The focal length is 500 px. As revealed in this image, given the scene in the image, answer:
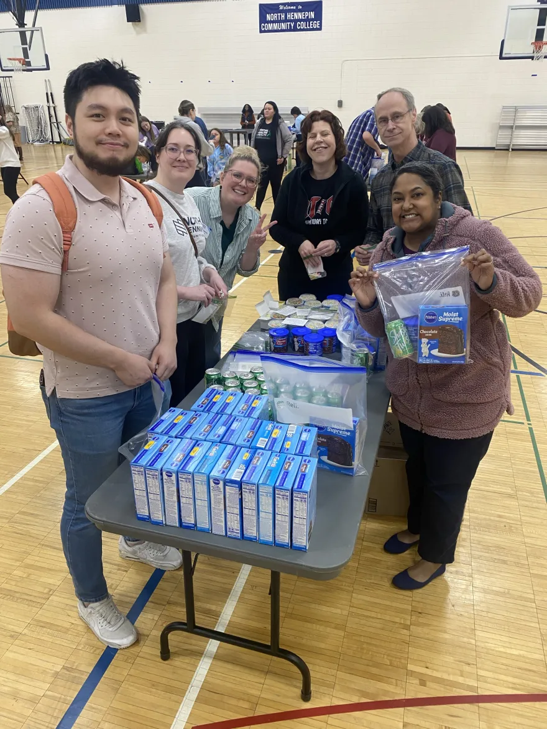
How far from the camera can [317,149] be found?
2.80m

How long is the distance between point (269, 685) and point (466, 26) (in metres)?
18.0

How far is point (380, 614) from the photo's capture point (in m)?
2.17

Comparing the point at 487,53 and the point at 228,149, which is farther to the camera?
the point at 487,53

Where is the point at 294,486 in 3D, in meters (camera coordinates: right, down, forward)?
(0.06, 0.32, 1.31)

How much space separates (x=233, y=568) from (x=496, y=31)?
57.5 feet

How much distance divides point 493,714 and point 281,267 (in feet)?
8.31

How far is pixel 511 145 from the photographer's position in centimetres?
1650

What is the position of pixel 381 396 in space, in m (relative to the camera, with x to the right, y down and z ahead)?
(0.46, 0.14, 2.14)

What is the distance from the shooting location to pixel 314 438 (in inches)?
60.7

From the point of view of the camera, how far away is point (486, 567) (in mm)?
2400

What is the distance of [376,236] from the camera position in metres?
2.90

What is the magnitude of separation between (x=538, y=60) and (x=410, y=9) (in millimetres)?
4129

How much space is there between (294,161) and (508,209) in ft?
24.5

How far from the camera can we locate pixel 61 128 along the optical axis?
20.2 metres

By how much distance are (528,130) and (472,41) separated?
325 centimetres

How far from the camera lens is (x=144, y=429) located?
1904 millimetres

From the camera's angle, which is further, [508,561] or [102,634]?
[508,561]

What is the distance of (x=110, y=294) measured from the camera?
5.12 feet

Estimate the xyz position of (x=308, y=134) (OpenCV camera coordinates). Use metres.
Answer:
(0.20, -1.30, 2.85)

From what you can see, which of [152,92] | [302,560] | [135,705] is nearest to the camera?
[302,560]

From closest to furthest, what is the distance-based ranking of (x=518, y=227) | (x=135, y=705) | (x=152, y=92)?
(x=135, y=705)
(x=518, y=227)
(x=152, y=92)

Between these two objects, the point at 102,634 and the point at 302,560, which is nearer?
the point at 302,560
